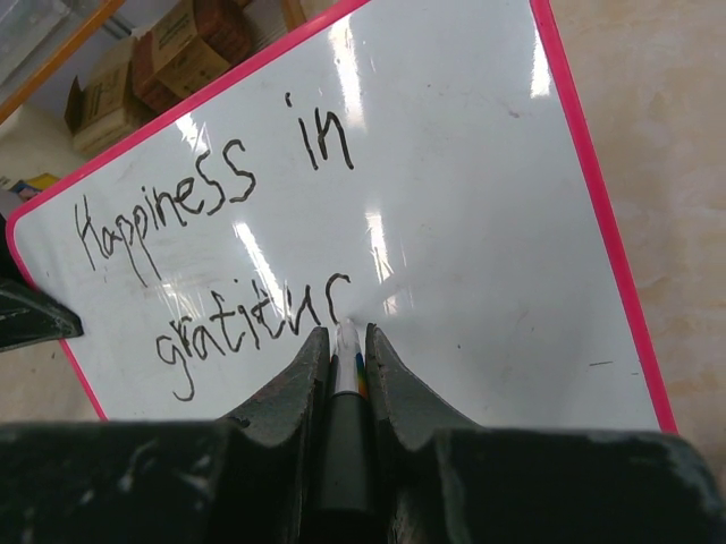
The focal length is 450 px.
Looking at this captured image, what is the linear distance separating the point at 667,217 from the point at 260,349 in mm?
255

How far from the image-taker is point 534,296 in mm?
187

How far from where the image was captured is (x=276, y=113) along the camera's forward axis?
206 millimetres

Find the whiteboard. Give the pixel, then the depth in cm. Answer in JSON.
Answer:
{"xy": [488, 227], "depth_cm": 18.6}

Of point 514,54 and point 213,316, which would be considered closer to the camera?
point 514,54

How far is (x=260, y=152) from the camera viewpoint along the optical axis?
21.5cm

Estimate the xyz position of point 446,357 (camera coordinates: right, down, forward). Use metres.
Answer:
(0.039, 0.038, 0.209)

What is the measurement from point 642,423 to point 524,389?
0.048 m

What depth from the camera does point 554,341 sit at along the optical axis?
0.189 meters

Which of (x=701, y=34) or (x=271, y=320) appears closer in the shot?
(x=271, y=320)

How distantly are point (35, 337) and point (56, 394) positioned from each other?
0.958 feet

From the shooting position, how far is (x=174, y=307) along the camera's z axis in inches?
10.45

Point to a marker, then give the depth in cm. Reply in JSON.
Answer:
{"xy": [346, 380], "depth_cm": 11.0}

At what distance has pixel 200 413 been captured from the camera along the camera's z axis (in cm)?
28.3

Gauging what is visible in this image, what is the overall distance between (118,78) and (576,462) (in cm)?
67.5

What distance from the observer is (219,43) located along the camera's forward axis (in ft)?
1.637

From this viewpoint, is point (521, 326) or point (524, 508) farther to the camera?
point (521, 326)

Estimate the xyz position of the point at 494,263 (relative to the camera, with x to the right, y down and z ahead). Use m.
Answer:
(0.056, -0.005, 0.189)

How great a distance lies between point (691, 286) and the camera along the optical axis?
249 millimetres
